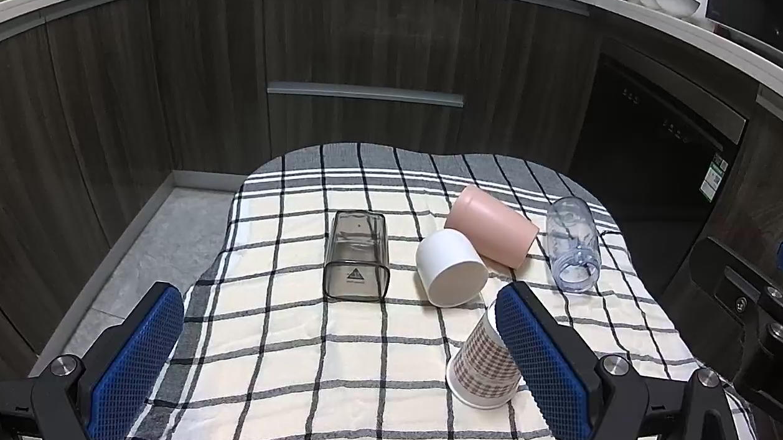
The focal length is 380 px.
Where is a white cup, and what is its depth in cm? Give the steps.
Pixel: (452, 270)
Opposite edges: (422, 281), (477, 253)
Span in the image = √((477 - 422)² + (281 - 253)²) = 62 px
Actual span ≈ 6.3 cm
Distance = focal length · actual span / span in the image = 380 · 6.3 / 62 = 38.6 cm
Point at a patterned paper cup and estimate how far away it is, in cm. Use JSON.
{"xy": [483, 374], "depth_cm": 26.7}
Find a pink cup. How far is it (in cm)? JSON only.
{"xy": [497, 231], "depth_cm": 42.0}
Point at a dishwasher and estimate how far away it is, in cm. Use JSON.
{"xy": [656, 149], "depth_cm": 65.7}
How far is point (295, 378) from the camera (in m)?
0.311
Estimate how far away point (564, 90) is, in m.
1.016
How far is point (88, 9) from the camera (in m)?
0.744
